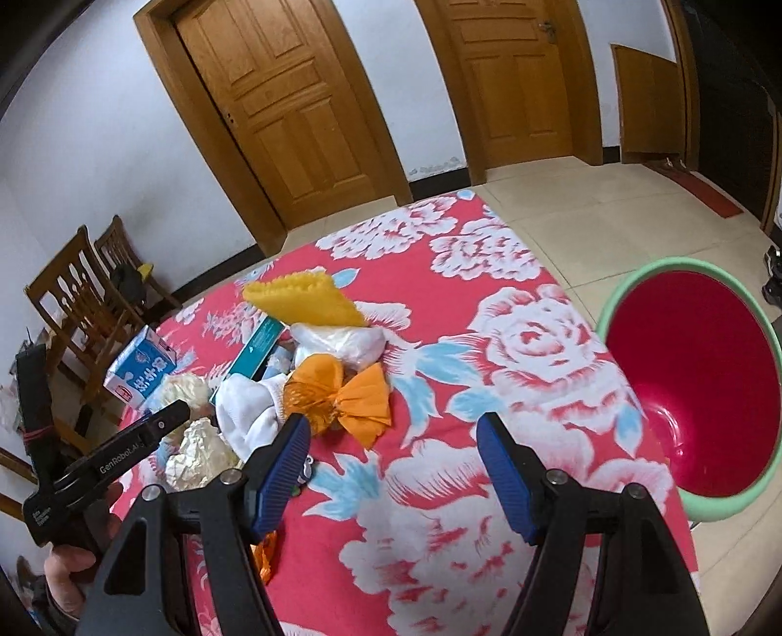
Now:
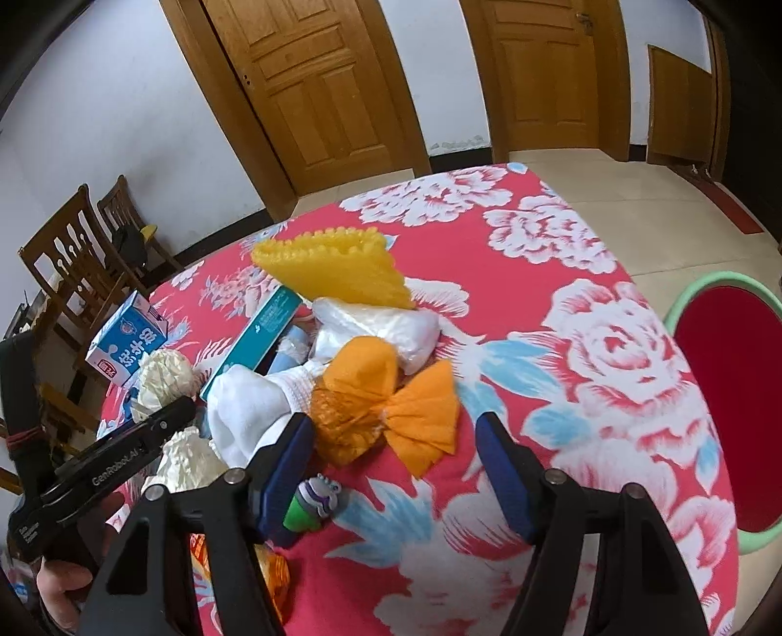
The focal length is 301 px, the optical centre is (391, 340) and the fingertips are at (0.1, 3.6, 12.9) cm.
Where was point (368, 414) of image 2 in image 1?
[324, 401]
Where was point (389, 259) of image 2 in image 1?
[338, 292]
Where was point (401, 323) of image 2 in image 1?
[352, 337]
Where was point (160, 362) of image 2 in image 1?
[175, 384]
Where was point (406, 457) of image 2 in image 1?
[357, 433]
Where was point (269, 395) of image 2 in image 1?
[259, 393]
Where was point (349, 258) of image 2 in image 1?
[310, 293]
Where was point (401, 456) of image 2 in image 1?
[353, 433]
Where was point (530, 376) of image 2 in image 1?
[454, 369]
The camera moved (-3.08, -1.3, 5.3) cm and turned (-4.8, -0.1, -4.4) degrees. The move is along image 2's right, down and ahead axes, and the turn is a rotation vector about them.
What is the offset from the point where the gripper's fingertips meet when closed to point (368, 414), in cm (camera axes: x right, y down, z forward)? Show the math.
Same point in image 1: (324, 401)
Lens distortion: small
Without the rotation = (324, 401) rotated by (4.8, 0.1, 4.4) degrees = (322, 370)
Parallax in x = 322 - 368 = -46 px
Pixels from centre = 322 - 391 = -69 px
Depth = (focal length · move right - pixels from centre · move ahead) / parallax = (301 · (-3.08) - (-69) · 5.3) / (-46) = (-927.08 - (-365.7)) / (-46) = -561.38 / (-46) = 12.2 cm
Right of the camera = (x - centre x) · depth / focal length = (368 - 391) · 12.2 / 301 = -0.9 cm
Down from the camera = (y - centre y) · depth / focal length = (414 - 340) · 12.2 / 301 = 3.0 cm
From the fingertips = (right, down, depth) - fingertips = (-0.9, 3.0, 12.2) - (0.1, 3.6, 12.9) = (-1.0, -0.6, -0.7) cm
Between the fingers? yes
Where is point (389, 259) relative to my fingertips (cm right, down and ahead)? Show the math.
Same point in image 1: (338, 292)
Lens distortion: small
Without the rotation = (338, 292) rotated by (4.8, 0.1, 4.4) degrees = (342, 262)
Parallax in x = 342 - 389 = -47 px
Pixels from centre = 342 - 391 = -49 px
Depth = (focal length · move right - pixels from centre · move ahead) / parallax = (301 · (-3.08) - (-49) · 5.3) / (-47) = (-927.08 - (-259.7)) / (-47) = -667.38 / (-47) = 14.2 cm
Right of the camera = (x - centre x) · depth / focal length = (389 - 391) · 14.2 / 301 = -0.1 cm
Down from the camera = (y - centre y) · depth / focal length = (259 - 340) · 14.2 / 301 = -3.8 cm
From the fingertips = (right, down, depth) - fingertips = (-0.1, -3.8, 14.2) - (0.1, 3.6, 12.9) = (-0.2, -7.4, 1.3) cm
Between the fingers? no
